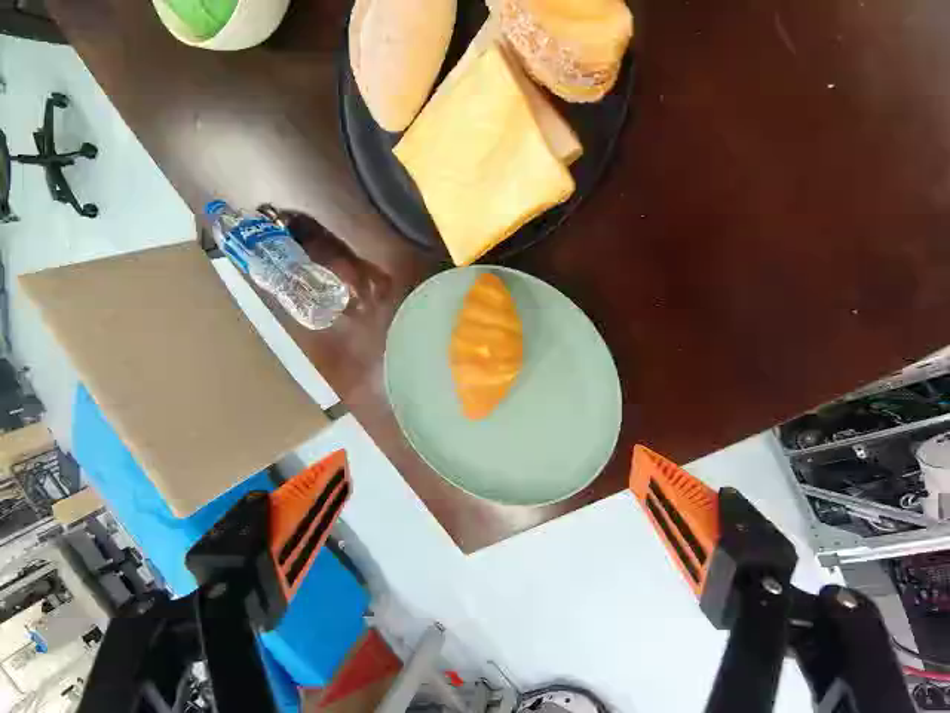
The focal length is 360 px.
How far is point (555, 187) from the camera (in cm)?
25.5
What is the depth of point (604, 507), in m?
1.25
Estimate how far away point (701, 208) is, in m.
0.26
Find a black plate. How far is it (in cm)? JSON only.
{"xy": [388, 184], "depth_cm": 34.1}
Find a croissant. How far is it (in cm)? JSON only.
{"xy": [486, 352], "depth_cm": 31.8}
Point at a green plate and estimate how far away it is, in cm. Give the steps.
Pixel: (545, 441)
Edges: (411, 293), (595, 477)
Span in pixels = √((595 - 411)² + (477 - 293)²) = 260 px
Actual span ≈ 25.9 cm
Depth = focal length · actual span / span in pixels = 360 · 25.9 / 260 = 35.9 cm
